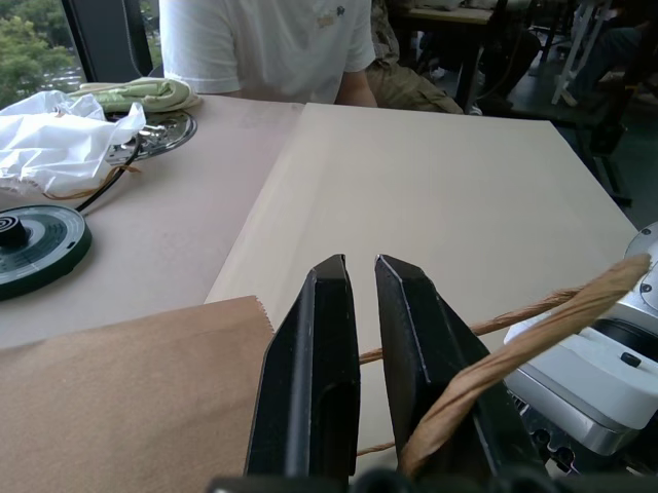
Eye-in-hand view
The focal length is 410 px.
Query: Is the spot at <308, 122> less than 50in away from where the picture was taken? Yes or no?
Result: yes
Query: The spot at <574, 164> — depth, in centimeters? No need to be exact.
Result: approx. 51cm
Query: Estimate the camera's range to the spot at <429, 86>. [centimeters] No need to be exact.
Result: approx. 119cm
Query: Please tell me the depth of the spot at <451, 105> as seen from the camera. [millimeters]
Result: approx. 1197mm
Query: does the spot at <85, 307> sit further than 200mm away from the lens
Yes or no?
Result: yes
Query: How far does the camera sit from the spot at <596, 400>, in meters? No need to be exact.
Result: approx. 0.13m
